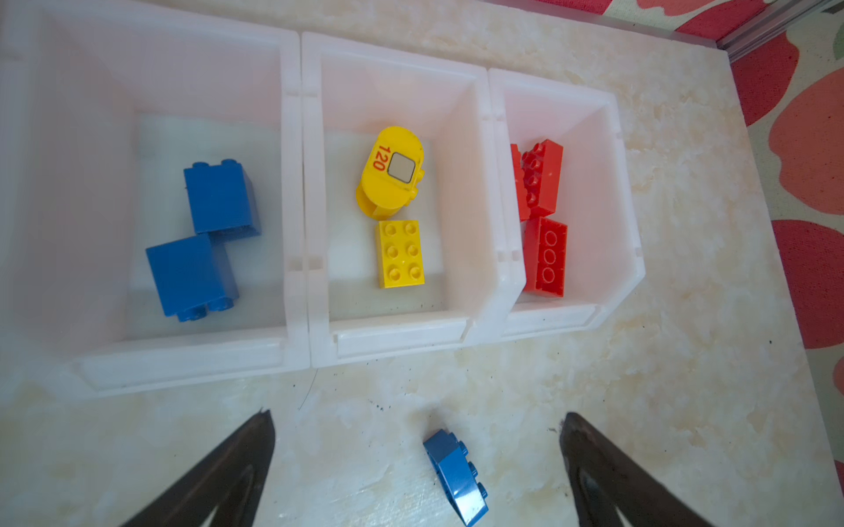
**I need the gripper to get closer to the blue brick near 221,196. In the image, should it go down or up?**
up

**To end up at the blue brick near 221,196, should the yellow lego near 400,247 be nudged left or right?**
left

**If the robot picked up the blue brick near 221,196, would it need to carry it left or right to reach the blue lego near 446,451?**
right

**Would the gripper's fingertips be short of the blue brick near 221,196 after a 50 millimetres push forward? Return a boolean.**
True

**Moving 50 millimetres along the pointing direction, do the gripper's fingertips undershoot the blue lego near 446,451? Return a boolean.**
True

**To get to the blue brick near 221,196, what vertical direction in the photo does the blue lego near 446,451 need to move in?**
up

